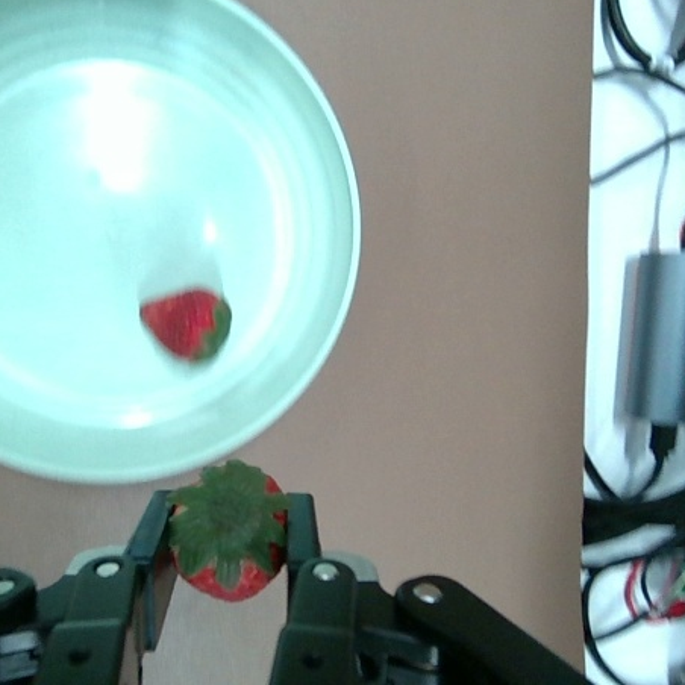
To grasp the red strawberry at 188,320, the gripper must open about 0.03 m.
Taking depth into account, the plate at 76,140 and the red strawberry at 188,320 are 0.09 m apart.
